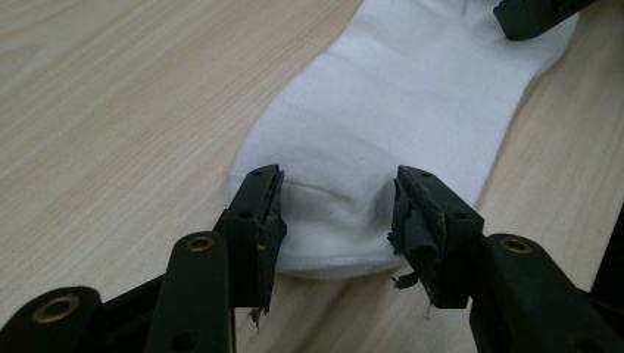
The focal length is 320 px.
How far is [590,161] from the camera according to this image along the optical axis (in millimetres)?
130

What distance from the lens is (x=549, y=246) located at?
0.114 metres

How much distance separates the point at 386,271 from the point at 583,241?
7.8cm

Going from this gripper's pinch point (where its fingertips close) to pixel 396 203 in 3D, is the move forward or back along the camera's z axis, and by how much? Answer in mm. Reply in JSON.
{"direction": "back", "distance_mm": 24}

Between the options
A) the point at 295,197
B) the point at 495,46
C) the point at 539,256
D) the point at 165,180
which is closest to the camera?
the point at 539,256

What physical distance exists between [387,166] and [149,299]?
0.250ft

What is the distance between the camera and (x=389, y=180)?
10.3 centimetres

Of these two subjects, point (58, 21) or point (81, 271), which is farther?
point (58, 21)

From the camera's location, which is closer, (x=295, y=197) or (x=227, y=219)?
(x=227, y=219)

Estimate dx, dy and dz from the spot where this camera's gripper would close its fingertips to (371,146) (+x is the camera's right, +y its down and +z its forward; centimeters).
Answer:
(1.1, -1.8, -0.4)

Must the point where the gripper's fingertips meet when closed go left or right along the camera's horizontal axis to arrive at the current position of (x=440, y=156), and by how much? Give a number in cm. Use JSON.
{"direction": "right", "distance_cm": 3.6}

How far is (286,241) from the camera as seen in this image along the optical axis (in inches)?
3.62

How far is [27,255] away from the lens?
0.107m

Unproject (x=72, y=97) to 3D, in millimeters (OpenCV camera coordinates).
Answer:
(-102, -34, 135)

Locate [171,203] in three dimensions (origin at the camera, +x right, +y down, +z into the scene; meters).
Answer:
(-0.051, 0.010, 0.116)

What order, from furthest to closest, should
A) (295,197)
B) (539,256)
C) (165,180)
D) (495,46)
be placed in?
(495,46)
(165,180)
(295,197)
(539,256)

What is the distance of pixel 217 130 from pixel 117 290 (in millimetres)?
67

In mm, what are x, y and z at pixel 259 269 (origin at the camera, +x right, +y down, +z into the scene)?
(-11, 20, 70)

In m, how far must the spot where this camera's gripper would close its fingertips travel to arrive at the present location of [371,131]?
0.026

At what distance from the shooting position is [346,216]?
0.312 ft

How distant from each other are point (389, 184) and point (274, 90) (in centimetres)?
6.9

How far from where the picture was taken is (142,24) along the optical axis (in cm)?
15.6

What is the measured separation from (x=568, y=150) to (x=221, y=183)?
14.2cm

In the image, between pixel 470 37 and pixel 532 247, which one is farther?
pixel 470 37

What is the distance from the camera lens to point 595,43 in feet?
0.526

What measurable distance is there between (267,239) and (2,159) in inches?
4.75

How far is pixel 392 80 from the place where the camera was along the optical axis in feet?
0.430
